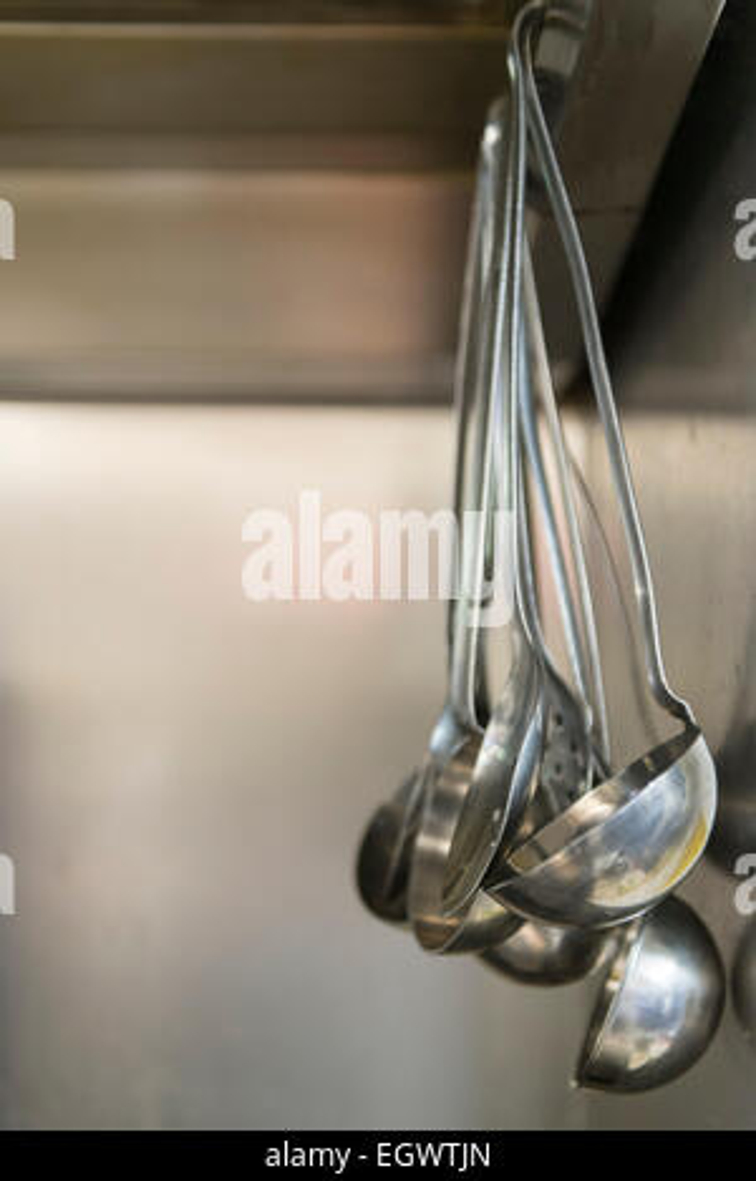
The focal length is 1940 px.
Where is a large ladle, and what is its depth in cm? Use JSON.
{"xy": [515, 721], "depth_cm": 72.7}
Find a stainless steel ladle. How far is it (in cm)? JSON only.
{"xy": [679, 771], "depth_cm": 64.2}
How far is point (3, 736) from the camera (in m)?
1.002
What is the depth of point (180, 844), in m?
1.008
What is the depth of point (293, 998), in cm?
100.8
